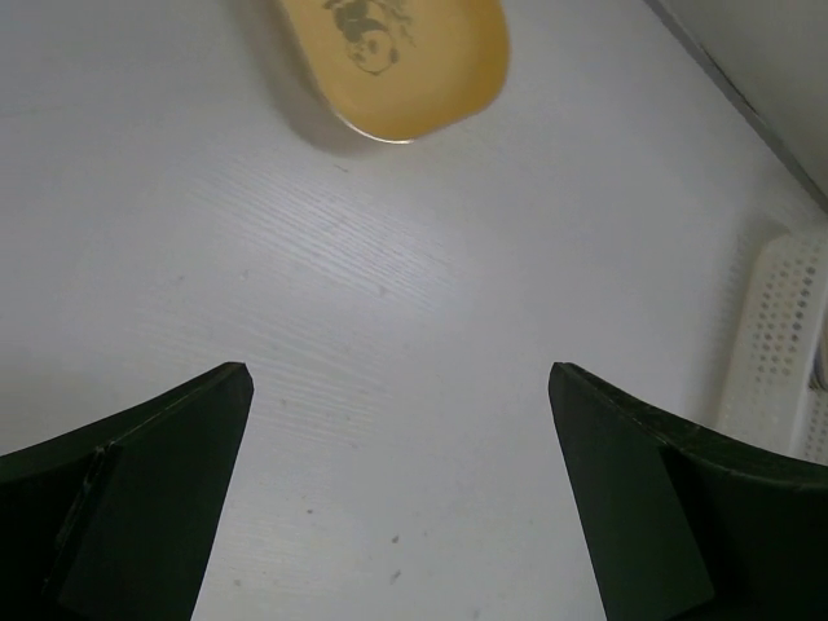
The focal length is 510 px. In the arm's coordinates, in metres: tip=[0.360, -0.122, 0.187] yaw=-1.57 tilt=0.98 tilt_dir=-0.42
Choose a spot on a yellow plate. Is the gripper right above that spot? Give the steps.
Yellow plate: at (404, 67)
Spot straight below the gripper: (259, 339)
Offset right in the image ≈ 0.090 m
Offset up in the image ≈ 0.171 m
Image right, in the arm's axes = (cos(yaw), sin(yaw)) = (cos(-1.57), sin(-1.57)) = (0.001, -1.000)
Image up, in the arm's axes = (-sin(yaw), cos(yaw)) = (1.000, 0.001)
Move = offset right · image right + offset up · image up = 0.090 · (0.001, -1.000) + 0.171 · (1.000, 0.001) = (0.171, -0.090) m
Goal = tip + move = (0.360, -0.122) + (0.171, -0.090) = (0.531, -0.212) m
Length of the move = √(0.171² + (-0.090)²) = 0.193 m
Lined up (within 0.02 m)? 0.193 ≥ 0.02, so no
